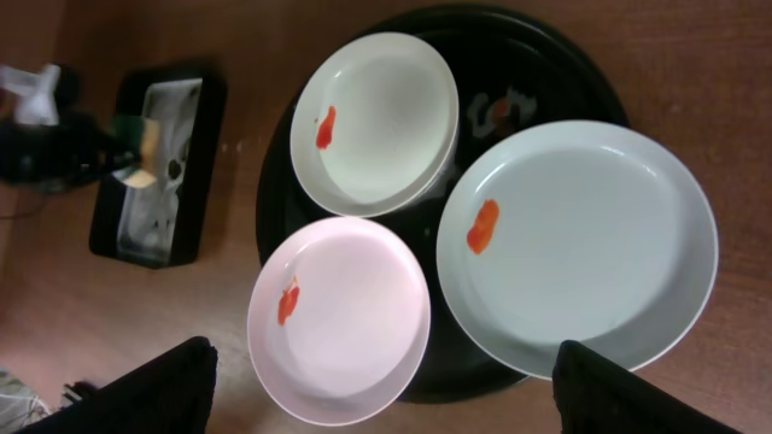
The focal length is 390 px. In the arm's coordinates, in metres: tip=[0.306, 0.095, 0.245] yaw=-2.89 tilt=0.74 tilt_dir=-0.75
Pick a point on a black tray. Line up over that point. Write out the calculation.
Black tray: at (530, 48)
Spot straight below the gripper: (519, 309)
Error right in the picture ~ 0.020 m
Error up in the picture ~ 0.221 m
Picture right, in the arm's axes = (cos(yaw), sin(yaw)) = (cos(-2.89), sin(-2.89)) = (-0.969, -0.249)
Picture up, in the arm's axes = (-sin(yaw), cos(yaw)) = (0.249, -0.969)
Move = error right * picture right + error up * picture up = 0.020 * (-0.969, -0.249) + 0.221 * (0.249, -0.969) = (0.036, -0.219) m
Goal = tip + move = (0.306, 0.095) + (0.036, -0.219) = (0.342, -0.124) m
Length of the move = sqrt(0.036**2 + (-0.219)**2) = 0.222 m
Lined up before moving (within 0.02 m)? 0.222 >= 0.02, so no
